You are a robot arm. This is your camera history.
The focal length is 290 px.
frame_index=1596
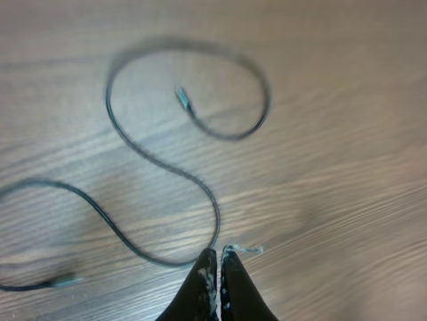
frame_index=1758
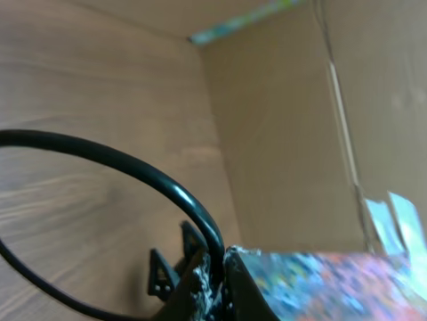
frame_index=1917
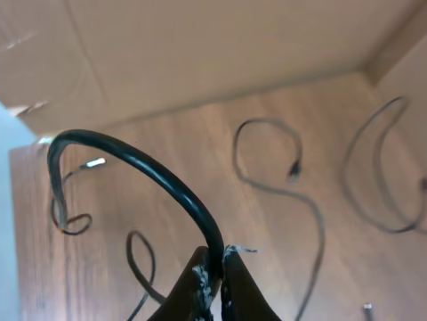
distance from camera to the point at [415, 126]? 0.608 metres
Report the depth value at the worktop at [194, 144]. 0.596 metres
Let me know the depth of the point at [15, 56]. 0.393 metres
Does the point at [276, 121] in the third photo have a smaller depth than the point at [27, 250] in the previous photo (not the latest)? Nope
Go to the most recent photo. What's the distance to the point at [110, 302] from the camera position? 0.474 metres
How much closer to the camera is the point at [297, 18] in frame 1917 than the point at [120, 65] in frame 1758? 0.258 metres
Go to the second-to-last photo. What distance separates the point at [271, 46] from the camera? 0.956 metres
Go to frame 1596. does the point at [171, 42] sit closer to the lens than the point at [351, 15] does Yep
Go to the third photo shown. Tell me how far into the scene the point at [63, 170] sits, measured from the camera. 0.553 metres
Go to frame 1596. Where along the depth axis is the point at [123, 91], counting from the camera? 0.365 metres
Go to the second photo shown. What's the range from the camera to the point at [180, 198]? 0.086 metres
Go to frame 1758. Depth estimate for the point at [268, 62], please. 0.969 metres
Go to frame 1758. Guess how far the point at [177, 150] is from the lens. 0.882 metres
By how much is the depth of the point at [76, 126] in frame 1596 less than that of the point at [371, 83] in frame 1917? 0.346 metres
